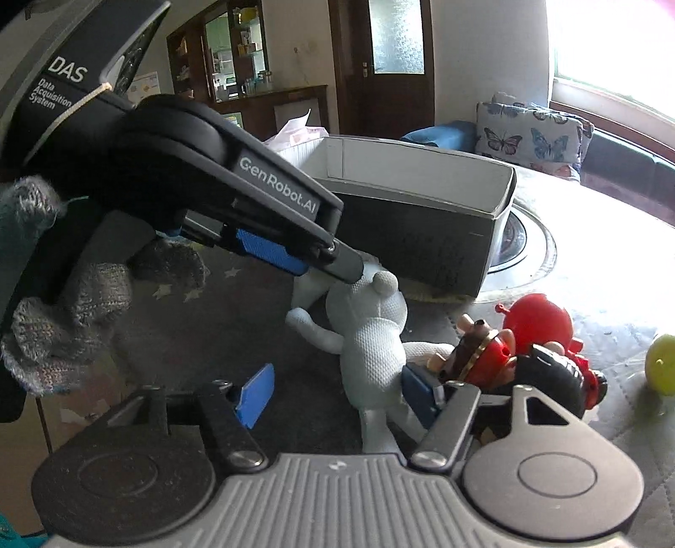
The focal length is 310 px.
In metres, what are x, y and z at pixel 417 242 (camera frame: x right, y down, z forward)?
(0.062, -0.038, 0.237)

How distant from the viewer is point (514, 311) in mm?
172

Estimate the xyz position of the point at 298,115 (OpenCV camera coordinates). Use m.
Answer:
(-0.350, -1.612, 2.534)

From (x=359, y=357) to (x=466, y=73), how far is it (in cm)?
214.1

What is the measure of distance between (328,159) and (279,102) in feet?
6.812

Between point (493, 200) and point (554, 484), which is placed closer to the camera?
point (554, 484)

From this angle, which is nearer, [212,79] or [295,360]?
[295,360]

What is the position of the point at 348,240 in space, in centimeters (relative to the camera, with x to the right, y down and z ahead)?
(1.0, -4.6, 27.3)

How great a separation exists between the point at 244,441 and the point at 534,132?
1741 mm

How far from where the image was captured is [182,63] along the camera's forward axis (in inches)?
124.87

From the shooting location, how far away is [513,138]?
1283mm

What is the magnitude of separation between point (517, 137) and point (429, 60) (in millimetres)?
897

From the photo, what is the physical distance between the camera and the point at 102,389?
187mm

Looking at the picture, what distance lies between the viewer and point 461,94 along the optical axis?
1631 mm

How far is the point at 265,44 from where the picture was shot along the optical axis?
7.379 feet

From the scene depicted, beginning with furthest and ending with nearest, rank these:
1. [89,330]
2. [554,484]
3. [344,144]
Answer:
[344,144] > [89,330] > [554,484]

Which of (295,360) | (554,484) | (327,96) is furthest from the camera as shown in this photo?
(327,96)

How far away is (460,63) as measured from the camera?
1.506 metres

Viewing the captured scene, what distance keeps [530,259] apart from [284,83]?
293.5cm

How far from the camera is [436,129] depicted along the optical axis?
4.543ft

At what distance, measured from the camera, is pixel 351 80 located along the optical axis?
7.175 ft

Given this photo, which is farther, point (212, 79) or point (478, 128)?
point (212, 79)

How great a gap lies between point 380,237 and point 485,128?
1.594m
